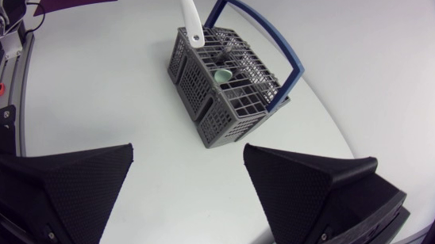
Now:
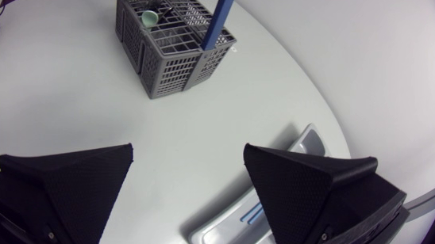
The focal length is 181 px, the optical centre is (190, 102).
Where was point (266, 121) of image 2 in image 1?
hidden
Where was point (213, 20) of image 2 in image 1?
[283, 87]
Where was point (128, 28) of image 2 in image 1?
[189, 74]
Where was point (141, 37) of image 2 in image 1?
[209, 91]
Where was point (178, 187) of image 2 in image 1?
[227, 230]
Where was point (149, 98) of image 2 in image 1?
[205, 148]
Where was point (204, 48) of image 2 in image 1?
[269, 111]
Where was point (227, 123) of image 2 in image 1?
hidden
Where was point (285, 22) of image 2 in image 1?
[317, 69]
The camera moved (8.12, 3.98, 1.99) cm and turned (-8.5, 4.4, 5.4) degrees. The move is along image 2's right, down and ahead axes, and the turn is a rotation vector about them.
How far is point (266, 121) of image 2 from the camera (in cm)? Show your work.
Same point in image 1: hidden, so can't triangulate
Depth by eye ~ 38.5 cm
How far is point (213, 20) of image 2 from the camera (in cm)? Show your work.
Same point in image 1: (283, 87)
Lens distortion: too large to triangulate
Depth by eye ~ 21.6 cm
